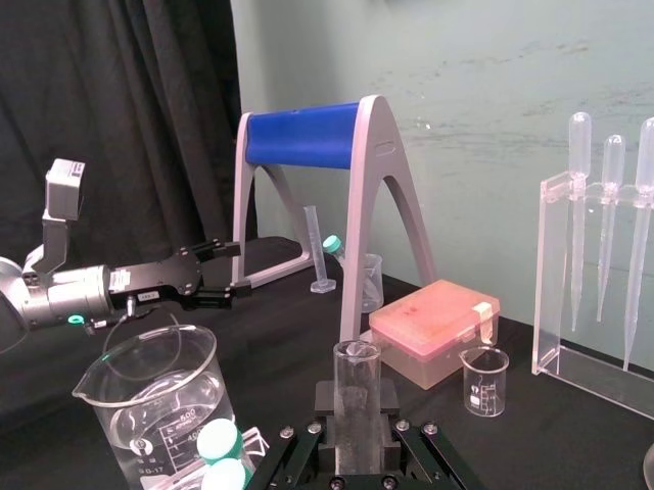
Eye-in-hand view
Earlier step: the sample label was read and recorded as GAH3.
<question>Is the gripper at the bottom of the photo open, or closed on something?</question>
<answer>Closed on a clear tube</answer>
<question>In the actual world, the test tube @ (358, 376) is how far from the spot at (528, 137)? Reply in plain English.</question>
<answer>0.642 m or so.</answer>
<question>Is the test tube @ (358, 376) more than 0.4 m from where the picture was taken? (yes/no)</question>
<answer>No</answer>
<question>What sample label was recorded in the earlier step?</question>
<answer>The recorded sample label was GAH3.</answer>
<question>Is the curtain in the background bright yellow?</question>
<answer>No, the curtain is black.</answer>
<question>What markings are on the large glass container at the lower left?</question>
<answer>It has white printed markings, including numbers and graduation lines.</answer>
